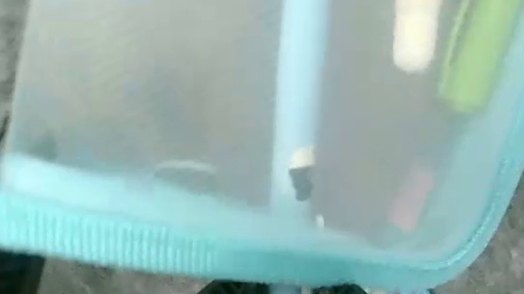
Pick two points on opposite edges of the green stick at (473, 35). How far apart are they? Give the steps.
Real size ≈ 1.9 cm
Edges: (453, 28), (508, 48)
Size in pixels = sqrt((508 - 453)^2 + (48 - 28)^2) = 59 px
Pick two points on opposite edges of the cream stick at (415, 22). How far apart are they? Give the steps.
Real size ≈ 1.4 cm
Edges: (394, 21), (437, 24)
Size in pixels = sqrt((437 - 394)^2 + (24 - 21)^2) = 43 px
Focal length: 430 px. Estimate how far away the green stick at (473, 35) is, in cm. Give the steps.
Distance = focal length * real size / size in pixels = 430 * 1.9 / 59 = 13.8 cm
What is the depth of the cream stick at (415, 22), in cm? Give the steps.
Distance = focal length * real size / size in pixels = 430 * 1.4 / 43 = 14.0 cm
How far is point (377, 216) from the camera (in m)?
0.171
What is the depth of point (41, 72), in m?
0.163
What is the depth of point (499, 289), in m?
0.204
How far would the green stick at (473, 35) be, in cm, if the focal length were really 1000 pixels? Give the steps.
Distance = focal length * real size / size in pixels = 1000 * 1.9 / 59 = 32.2 cm
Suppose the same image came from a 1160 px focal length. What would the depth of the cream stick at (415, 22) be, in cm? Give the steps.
Distance = focal length * real size / size in pixels = 1160 * 1.4 / 43 = 37.8 cm
